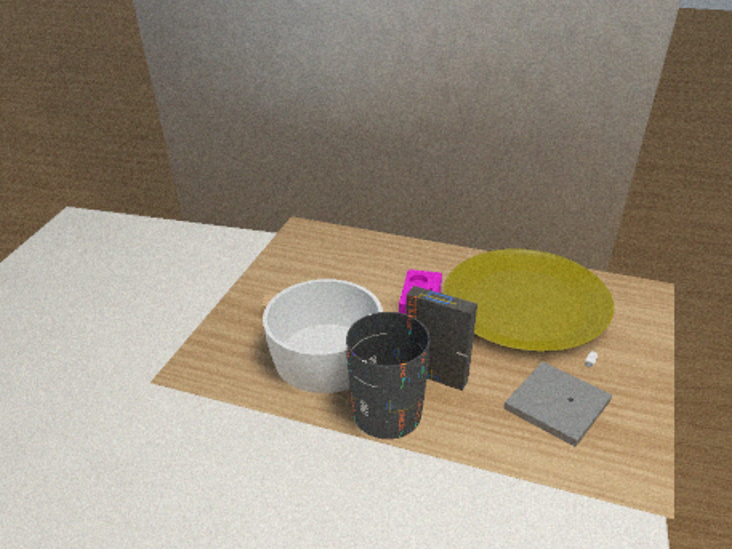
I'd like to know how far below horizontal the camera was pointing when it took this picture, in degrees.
35
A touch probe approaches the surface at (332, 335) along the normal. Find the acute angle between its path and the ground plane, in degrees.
90
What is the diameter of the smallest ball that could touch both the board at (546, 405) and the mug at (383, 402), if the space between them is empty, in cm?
8.7
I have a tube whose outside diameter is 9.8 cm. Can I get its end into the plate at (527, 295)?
yes
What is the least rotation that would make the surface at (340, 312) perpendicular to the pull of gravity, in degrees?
83
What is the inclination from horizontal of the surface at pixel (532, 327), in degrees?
0
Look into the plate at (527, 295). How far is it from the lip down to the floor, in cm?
1.3
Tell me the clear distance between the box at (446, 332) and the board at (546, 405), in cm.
4.9
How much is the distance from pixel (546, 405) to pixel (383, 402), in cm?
18.3
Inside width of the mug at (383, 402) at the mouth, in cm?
7.7
